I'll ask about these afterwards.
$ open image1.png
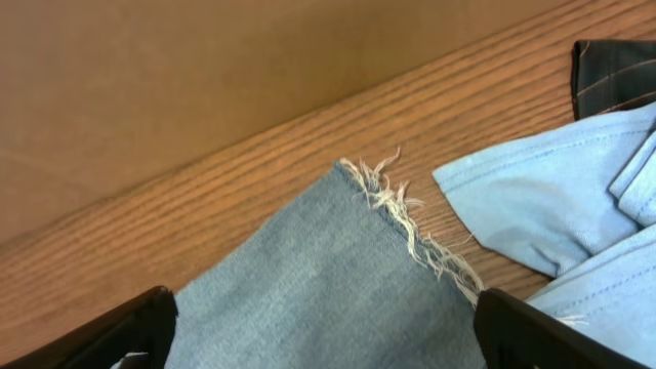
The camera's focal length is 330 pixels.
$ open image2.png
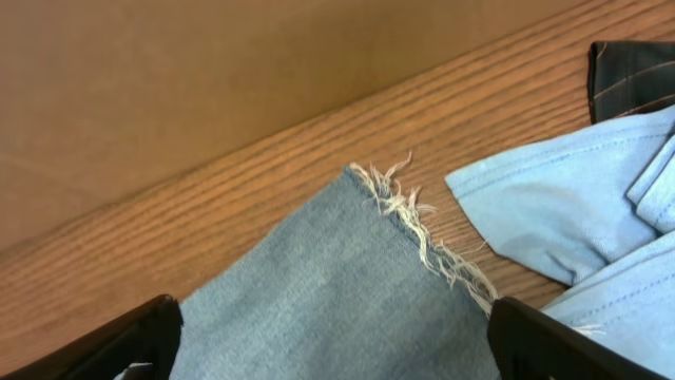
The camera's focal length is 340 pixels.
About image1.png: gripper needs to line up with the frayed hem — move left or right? right
